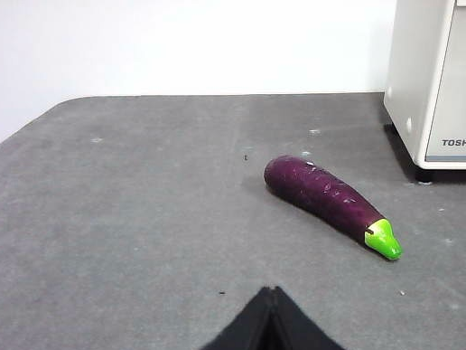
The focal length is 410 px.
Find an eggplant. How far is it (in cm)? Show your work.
Location: (331, 203)
Edges: (326, 223), (348, 184)
Apparent size = √((348 - 326)² + (223 - 184)²) = 45 px
True size ≈ 4.0 cm
Distance from the camera = focal length · true size / apparent size = 410 · 4.0 / 45 = 36.4 cm
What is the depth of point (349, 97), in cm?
70.7
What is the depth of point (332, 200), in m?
0.36
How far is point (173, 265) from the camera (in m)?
0.33
